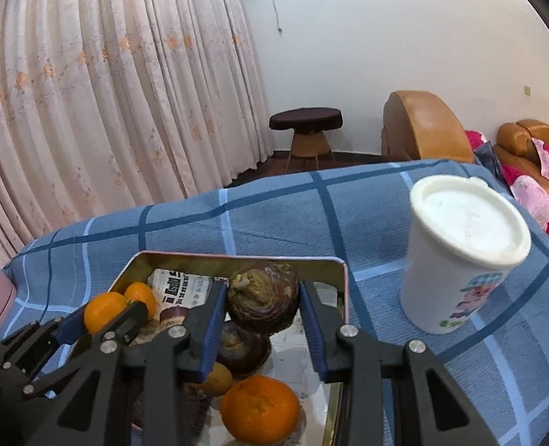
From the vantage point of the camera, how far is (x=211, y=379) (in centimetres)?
11.6

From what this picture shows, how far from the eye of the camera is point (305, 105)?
2.16 meters

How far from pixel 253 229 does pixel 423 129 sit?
38.84 inches

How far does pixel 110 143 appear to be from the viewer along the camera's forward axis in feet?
3.13

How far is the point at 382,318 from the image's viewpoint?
168 millimetres

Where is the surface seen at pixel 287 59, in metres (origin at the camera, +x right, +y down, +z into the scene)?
(0.154, -1.623, 1.900)

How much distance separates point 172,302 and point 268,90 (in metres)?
2.45

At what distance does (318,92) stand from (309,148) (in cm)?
69.4

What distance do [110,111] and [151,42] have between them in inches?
20.48

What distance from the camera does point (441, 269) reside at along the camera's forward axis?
0.11 metres

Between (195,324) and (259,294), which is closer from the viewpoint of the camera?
(195,324)

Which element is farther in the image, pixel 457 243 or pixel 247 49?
pixel 247 49

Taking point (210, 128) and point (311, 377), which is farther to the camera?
point (210, 128)

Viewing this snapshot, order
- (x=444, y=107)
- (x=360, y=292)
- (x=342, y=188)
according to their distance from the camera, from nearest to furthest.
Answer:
(x=360, y=292), (x=342, y=188), (x=444, y=107)

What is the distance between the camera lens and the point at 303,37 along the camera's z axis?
5.600 ft

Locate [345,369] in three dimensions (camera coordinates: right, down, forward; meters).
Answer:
(0.024, 0.047, 0.063)

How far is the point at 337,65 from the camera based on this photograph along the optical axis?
178.6 cm

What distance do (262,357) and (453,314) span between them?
0.451 ft

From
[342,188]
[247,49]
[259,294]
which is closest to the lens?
[259,294]

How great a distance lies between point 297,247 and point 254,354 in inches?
4.40

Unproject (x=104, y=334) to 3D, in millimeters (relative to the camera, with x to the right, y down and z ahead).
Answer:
(-94, 62, 93)

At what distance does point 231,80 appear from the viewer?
5.618 feet

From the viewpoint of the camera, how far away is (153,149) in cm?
115.2
